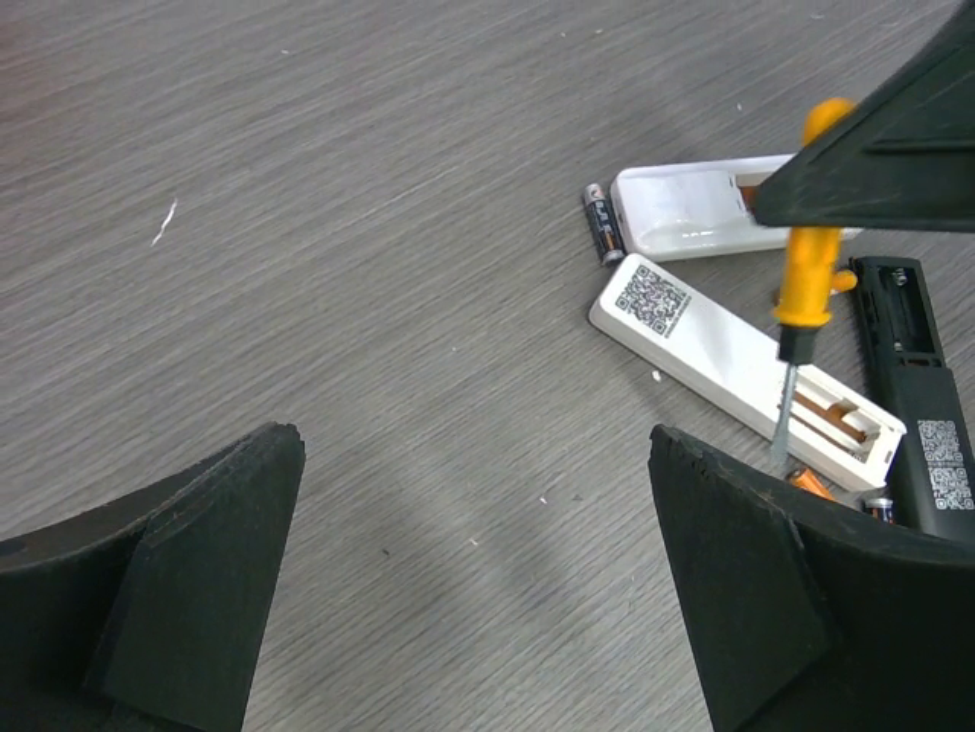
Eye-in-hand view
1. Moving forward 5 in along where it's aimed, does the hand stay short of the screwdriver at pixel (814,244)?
No.
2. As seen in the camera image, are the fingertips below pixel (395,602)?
No.
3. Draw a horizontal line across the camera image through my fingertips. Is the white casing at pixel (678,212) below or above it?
Above.
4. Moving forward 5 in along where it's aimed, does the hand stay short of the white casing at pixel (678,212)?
Yes.
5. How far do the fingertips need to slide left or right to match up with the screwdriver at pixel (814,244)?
Right 0.113 m.
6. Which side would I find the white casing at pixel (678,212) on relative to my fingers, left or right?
Right.
